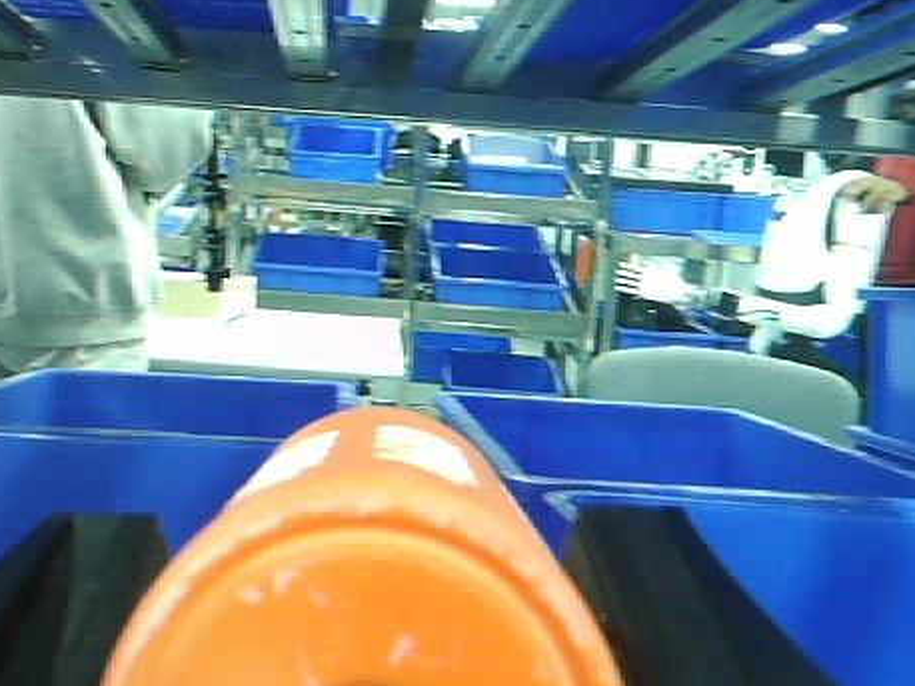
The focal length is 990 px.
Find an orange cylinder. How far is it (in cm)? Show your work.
Position in the image: (362, 655)
Opposite edges: (134, 612), (592, 612)
Apparent size = 592 − 134 = 458 px
True size ≈ 4.4 cm
Depth = focal length × true size ÷ apparent size = 990 × 4.4 ÷ 458 = 9.5 cm
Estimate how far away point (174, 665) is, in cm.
9.2
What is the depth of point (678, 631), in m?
0.098
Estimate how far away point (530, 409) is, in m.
1.064
